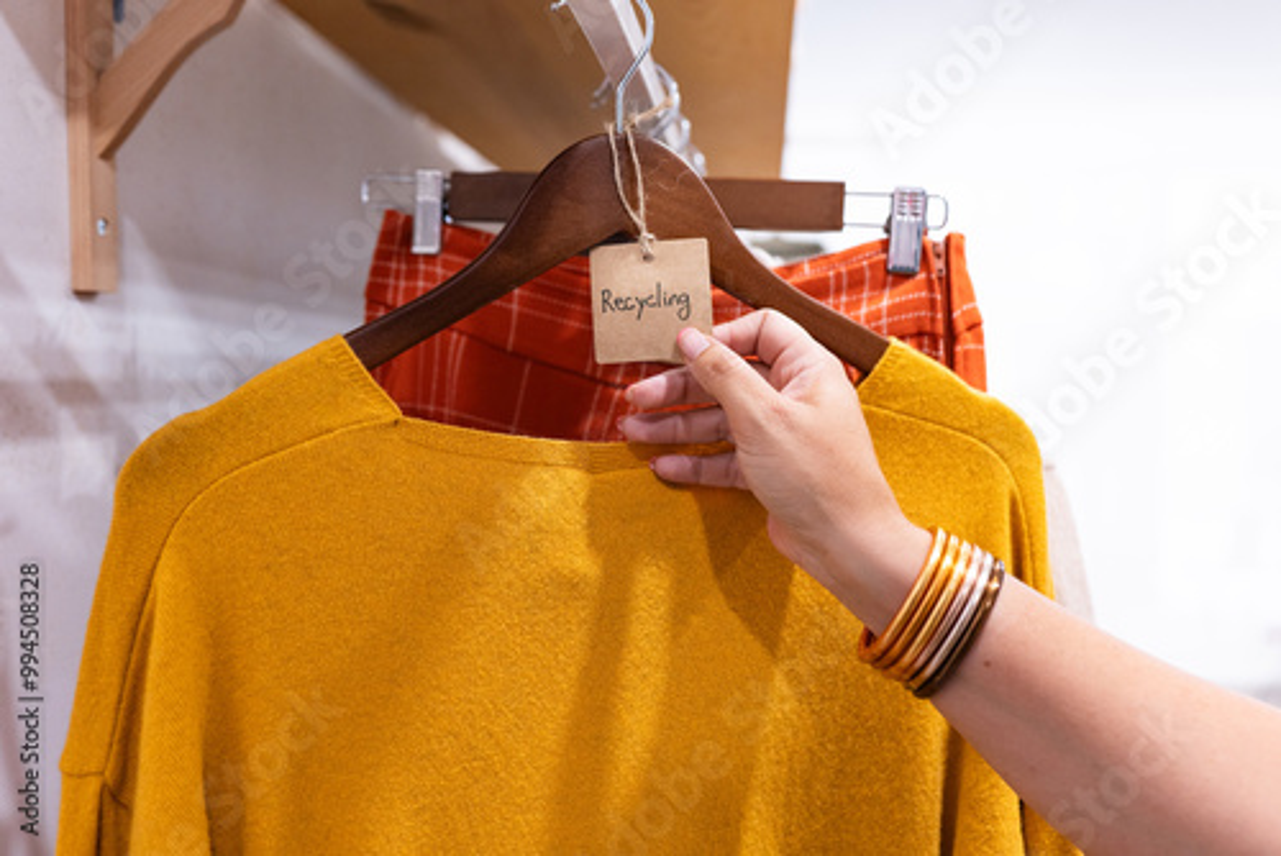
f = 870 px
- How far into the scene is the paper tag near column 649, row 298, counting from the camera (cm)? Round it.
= 40
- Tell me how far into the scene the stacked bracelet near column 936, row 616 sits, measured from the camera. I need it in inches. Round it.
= 13
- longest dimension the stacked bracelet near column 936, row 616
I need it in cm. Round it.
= 6
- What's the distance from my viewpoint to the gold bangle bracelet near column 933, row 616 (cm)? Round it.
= 34
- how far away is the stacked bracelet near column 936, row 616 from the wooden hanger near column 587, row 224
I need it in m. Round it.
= 0.22
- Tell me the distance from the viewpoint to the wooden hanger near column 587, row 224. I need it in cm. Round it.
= 40
